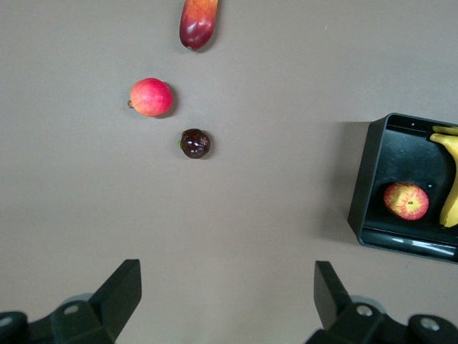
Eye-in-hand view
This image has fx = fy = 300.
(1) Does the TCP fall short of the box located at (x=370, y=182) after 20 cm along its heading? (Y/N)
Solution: Y
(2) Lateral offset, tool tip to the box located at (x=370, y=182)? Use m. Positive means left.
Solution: -0.236
